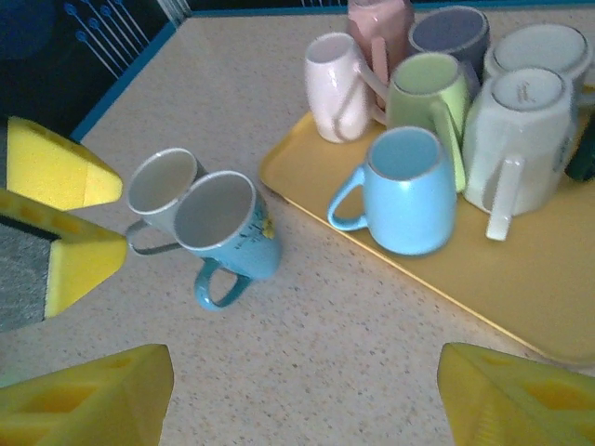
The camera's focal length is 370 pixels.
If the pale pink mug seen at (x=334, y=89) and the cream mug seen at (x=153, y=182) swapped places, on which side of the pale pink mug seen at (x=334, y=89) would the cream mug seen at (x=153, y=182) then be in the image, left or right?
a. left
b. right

b

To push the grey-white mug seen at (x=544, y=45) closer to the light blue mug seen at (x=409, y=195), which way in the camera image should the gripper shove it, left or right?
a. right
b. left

b

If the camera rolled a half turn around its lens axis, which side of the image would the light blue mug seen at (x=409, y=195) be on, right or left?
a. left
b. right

a

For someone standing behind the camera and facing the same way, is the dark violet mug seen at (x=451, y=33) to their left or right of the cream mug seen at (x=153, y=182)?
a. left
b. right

b

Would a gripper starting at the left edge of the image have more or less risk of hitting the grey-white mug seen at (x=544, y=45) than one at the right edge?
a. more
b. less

b

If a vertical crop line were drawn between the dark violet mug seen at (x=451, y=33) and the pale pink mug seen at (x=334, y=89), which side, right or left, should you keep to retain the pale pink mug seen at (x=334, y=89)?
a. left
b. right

a

